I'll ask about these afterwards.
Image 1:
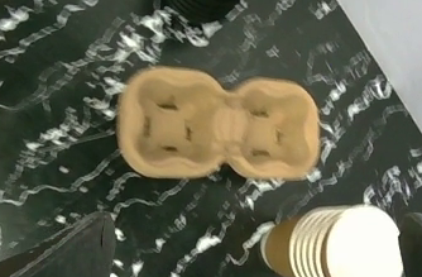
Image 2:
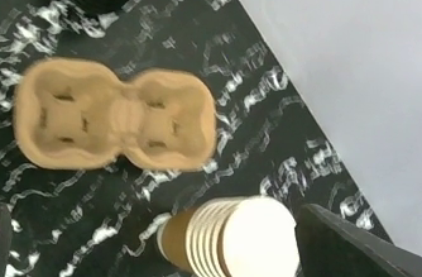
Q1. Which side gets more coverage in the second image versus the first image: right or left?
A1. right

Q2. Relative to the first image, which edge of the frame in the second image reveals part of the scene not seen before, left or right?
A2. right

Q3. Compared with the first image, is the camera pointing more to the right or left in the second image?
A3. right

